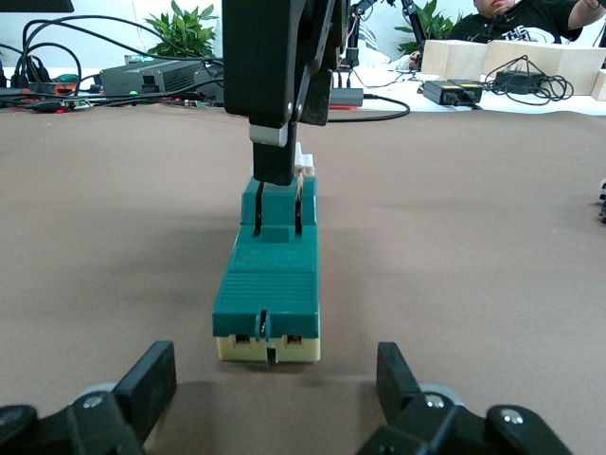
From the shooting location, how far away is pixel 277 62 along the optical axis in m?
0.14

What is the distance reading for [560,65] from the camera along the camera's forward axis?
76.1 centimetres

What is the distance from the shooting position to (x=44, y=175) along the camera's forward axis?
0.35m

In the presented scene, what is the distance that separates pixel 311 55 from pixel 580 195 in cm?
27.8

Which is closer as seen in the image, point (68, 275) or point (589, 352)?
point (589, 352)

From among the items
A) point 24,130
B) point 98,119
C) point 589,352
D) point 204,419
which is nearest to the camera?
point 204,419

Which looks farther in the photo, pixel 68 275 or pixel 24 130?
pixel 24 130

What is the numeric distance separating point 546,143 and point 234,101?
17.29 inches

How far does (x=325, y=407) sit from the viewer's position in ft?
0.46

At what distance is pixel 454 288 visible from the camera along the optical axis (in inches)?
7.95

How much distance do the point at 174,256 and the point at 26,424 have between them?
0.14 meters

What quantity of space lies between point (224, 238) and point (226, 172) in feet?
0.42

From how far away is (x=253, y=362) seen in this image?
0.16 meters

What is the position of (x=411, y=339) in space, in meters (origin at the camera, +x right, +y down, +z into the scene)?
(0.049, 0.050, 0.169)

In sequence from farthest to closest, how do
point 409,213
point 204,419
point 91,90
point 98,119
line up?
point 91,90
point 98,119
point 409,213
point 204,419

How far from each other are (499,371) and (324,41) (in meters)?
0.17

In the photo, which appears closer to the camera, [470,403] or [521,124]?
[470,403]

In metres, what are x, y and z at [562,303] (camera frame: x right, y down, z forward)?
(0.134, 0.038, 0.190)

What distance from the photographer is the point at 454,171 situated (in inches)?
14.25

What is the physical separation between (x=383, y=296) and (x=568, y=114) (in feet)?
1.92

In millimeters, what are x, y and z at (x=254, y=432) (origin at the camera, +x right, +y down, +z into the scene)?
(-18, 72, 131)

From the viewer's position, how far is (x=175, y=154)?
1.333 ft

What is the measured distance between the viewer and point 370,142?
1.457 ft
